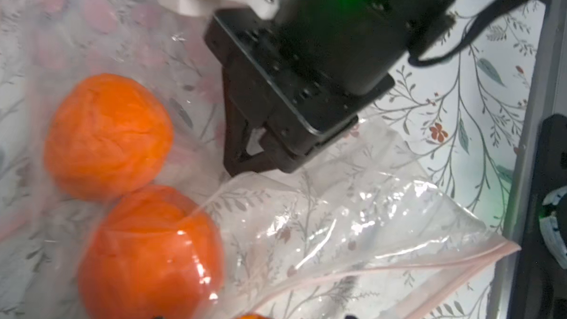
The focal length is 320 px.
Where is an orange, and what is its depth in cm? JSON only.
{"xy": [111, 127], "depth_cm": 16.3}
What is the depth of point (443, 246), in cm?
23.1
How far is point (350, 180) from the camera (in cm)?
24.2
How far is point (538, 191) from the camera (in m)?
0.25
